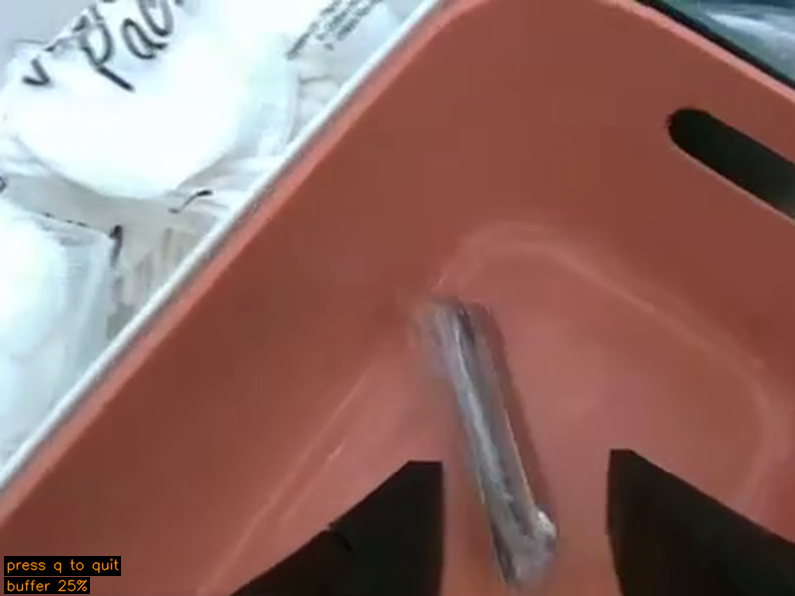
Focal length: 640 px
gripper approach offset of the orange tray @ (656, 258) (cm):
8.6
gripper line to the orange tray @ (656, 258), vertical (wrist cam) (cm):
up: 2.1
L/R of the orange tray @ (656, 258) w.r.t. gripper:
right
